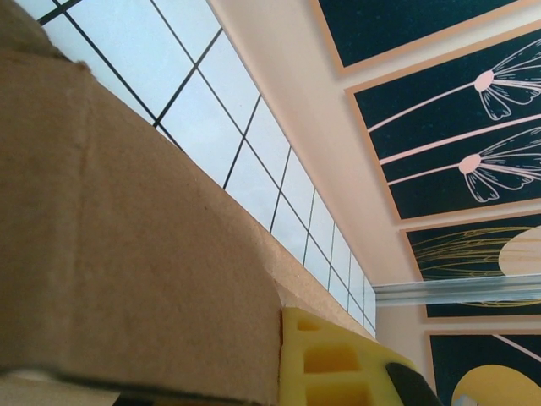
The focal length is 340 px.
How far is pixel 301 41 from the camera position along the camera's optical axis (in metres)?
0.450

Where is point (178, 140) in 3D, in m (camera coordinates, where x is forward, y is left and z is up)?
(0.309, 0.083, 0.059)

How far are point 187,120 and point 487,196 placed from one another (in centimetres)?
54.6

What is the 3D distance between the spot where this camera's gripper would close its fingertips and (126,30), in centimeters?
28.5

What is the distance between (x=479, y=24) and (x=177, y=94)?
367mm

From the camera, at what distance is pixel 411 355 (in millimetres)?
775

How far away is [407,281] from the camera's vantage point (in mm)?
849

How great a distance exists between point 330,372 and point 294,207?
0.437 meters

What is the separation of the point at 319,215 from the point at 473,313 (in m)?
0.487

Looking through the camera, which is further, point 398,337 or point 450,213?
point 398,337

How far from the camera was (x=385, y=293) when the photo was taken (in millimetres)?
876

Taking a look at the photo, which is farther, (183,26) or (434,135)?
(434,135)

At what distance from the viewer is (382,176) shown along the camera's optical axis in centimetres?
60.2

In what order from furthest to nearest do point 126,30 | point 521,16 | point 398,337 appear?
1. point 398,337
2. point 521,16
3. point 126,30

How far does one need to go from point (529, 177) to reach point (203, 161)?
1.768ft

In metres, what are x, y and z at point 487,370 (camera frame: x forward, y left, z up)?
(0.691, -0.456, -0.345)

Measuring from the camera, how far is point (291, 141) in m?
0.548

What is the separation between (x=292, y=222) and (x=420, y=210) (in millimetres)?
308

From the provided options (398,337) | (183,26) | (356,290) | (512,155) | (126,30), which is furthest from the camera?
(398,337)

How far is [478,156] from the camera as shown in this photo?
21.07 inches

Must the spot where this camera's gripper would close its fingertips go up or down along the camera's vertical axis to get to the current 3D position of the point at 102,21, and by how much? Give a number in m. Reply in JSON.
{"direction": "up", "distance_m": 0.177}

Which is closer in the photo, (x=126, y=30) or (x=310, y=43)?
(x=126, y=30)

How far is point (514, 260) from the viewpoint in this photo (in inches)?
27.88

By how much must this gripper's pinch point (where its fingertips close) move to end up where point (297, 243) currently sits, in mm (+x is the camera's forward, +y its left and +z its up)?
(397, -40, -22)

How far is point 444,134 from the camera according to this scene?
1.700 ft

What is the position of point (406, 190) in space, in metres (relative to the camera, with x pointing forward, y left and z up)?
(0.619, -0.255, 0.026)

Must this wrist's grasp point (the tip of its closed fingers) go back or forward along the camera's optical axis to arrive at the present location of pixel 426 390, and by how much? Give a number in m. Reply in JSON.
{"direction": "back", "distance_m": 0.037}
